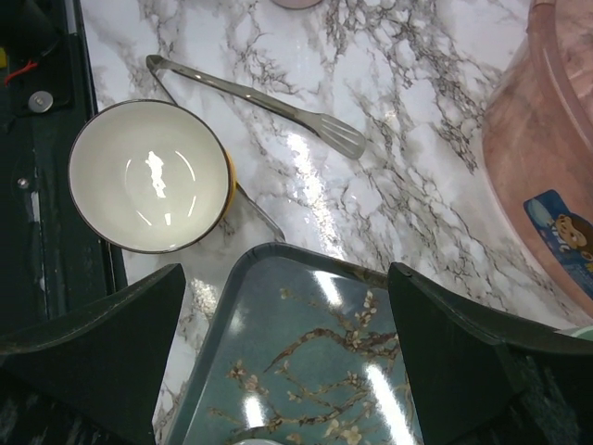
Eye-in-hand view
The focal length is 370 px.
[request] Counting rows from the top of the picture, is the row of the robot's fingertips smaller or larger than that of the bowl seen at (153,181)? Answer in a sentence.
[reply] The row number is larger for the robot's fingertips.
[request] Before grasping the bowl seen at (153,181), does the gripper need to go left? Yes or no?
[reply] yes
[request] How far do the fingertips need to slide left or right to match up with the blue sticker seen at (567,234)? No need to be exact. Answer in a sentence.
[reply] Lining my fingers up with the blue sticker seen at (567,234) takes a sideways move of 0.22m to the right.
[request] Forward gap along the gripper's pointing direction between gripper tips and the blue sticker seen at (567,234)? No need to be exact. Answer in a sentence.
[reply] To be level with the blue sticker seen at (567,234), the gripper must still advance 0.09m.
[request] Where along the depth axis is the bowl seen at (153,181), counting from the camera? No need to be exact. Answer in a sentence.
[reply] In camera coordinates, the bowl seen at (153,181) has a depth of 0.28m.
